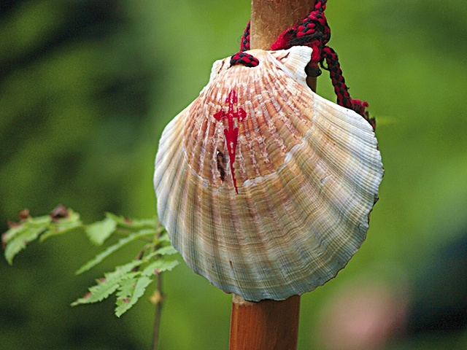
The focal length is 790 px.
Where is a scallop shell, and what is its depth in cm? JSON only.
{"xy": [265, 180], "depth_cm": 32.2}
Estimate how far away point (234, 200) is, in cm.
32.4
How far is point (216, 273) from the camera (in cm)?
33.8
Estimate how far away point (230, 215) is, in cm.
32.7
